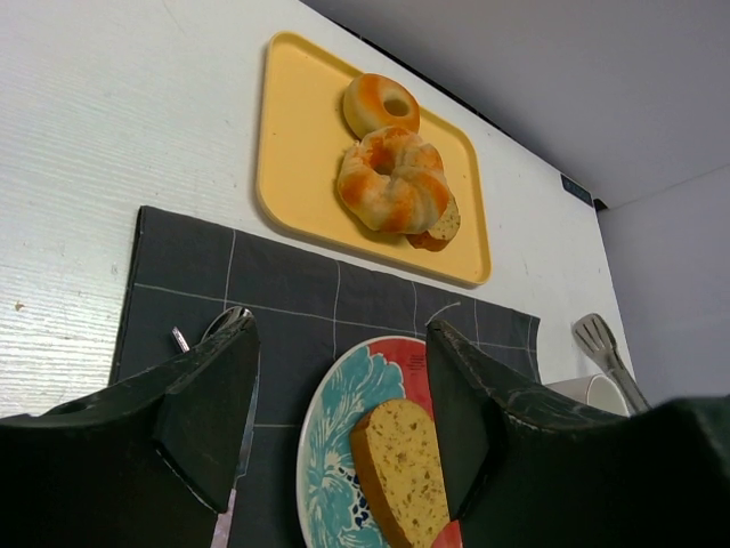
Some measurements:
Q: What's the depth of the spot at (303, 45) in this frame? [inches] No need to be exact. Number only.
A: 18
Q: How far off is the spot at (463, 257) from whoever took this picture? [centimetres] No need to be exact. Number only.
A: 53
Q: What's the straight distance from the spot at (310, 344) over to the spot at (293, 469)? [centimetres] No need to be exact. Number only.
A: 10
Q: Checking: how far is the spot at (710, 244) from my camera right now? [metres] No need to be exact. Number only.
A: 0.74
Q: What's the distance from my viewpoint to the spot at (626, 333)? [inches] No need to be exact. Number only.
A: 32
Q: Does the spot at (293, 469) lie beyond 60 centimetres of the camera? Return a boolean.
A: False
